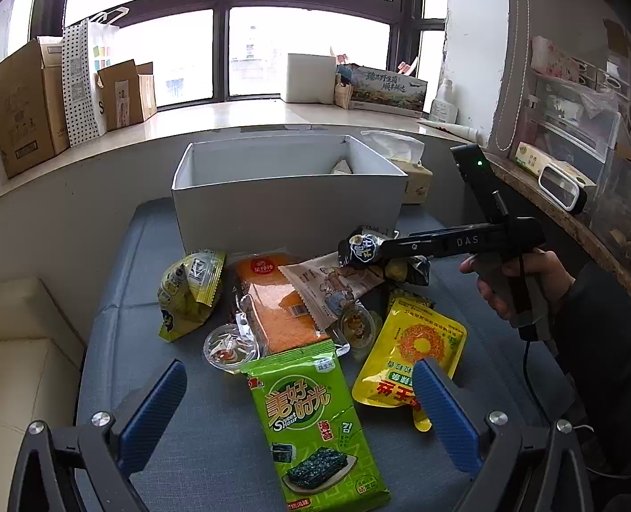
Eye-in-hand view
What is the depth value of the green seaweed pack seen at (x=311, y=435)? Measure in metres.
Approximately 0.166 metres
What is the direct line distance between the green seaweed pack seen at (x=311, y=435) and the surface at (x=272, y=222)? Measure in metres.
Approximately 0.233 metres
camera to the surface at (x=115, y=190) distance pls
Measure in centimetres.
Approximately 44.9 centimetres
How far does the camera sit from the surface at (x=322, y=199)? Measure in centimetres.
Approximately 32.0 centimetres
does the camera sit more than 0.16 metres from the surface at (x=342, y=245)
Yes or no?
Yes
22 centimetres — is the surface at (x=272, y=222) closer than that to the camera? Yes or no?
No
